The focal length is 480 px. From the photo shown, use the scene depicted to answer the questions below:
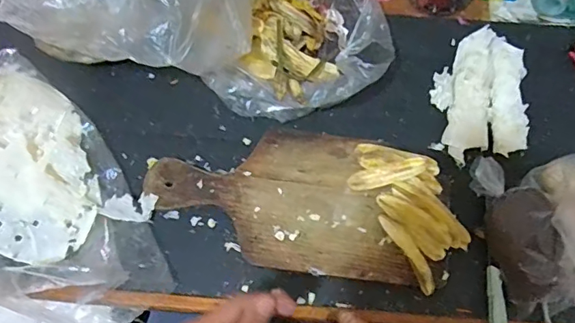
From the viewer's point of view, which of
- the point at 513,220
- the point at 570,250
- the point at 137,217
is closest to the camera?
the point at 570,250

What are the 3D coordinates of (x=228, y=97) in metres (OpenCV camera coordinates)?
(-0.068, -0.074, 0.581)

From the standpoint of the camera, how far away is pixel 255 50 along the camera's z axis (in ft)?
1.896

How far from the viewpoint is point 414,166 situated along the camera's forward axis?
516mm

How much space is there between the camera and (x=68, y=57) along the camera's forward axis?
1.919 ft

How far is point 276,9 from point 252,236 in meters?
0.270

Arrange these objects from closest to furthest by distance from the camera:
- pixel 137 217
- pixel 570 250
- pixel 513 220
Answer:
1. pixel 570 250
2. pixel 513 220
3. pixel 137 217

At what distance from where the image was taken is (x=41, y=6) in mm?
522

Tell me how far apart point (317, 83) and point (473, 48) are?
20.6 cm

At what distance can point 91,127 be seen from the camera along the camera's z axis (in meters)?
0.593

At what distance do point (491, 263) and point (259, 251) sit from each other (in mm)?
249

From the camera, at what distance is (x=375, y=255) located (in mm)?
512

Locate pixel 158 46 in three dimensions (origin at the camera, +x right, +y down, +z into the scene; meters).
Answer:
(-0.122, -0.109, 0.480)

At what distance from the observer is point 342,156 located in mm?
561

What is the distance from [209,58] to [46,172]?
21.7 cm

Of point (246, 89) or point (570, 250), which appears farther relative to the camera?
point (246, 89)

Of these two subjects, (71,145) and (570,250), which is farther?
(71,145)

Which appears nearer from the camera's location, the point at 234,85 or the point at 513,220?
the point at 513,220

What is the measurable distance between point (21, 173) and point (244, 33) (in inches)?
11.17

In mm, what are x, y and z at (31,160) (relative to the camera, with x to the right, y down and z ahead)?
(-276, 0, 544)

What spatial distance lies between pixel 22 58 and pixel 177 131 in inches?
8.52

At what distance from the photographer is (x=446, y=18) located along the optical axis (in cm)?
65.3

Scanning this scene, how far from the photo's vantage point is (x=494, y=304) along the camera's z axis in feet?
1.582
